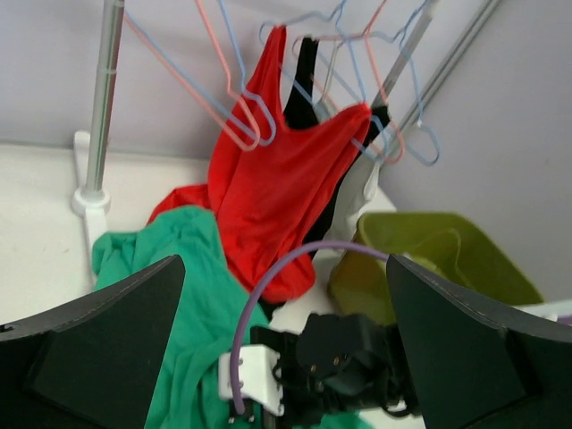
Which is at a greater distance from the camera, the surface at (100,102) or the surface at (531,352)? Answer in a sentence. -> My answer is the surface at (100,102).
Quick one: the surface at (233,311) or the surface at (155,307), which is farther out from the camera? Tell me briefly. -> Farther: the surface at (233,311)
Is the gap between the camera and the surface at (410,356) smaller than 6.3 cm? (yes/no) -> no
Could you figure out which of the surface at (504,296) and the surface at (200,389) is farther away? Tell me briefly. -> The surface at (504,296), by depth.
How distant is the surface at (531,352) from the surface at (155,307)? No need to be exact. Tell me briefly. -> Straight line: 10 cm.
